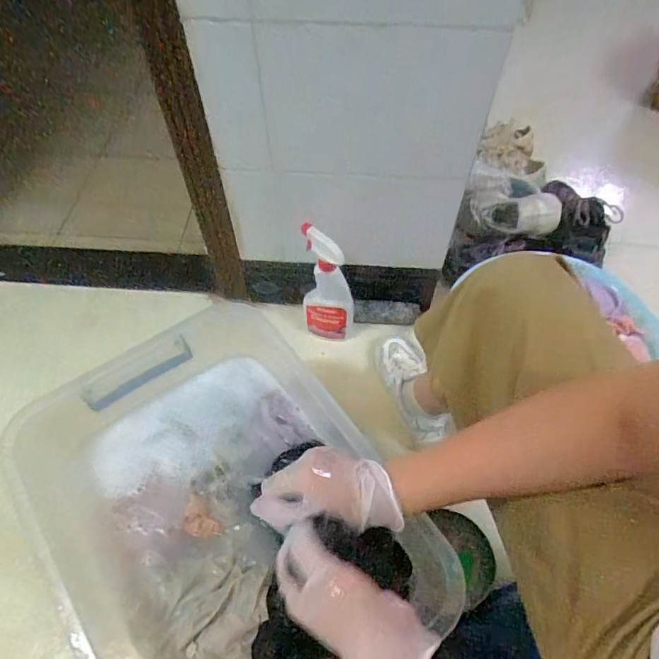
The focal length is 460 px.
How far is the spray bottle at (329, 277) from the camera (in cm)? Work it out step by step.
Endpoints: (323, 233), (325, 339)
Real size ≈ 19.8 cm
Apparent size = √((325 − 323)² + (339 − 233)²) = 106 px
Distance = focal length × real size ÷ apparent size = 460 × 19.8 ÷ 106 = 85.9 cm
